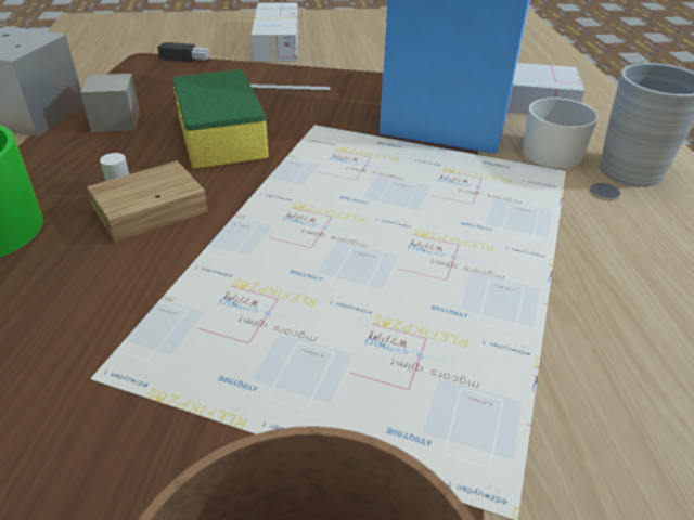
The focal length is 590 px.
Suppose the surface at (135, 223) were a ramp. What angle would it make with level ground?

90°

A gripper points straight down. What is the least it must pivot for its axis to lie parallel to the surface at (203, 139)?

0°

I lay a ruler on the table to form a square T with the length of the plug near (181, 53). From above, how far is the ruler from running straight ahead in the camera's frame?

10°

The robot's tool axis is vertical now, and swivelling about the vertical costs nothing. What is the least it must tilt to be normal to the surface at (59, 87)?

90°

